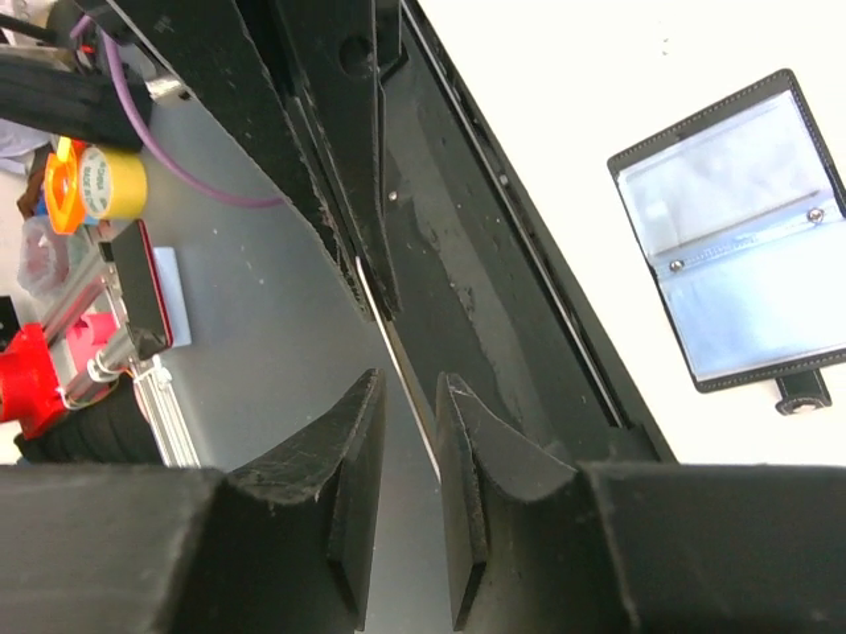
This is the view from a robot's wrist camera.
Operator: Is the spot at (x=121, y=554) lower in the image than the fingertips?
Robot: Yes.
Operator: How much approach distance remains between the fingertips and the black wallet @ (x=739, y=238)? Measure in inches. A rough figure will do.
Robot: 6 in.
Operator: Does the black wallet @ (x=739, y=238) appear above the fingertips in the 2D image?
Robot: Yes.
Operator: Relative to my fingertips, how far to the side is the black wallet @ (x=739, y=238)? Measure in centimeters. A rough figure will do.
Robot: 19 cm to the right.
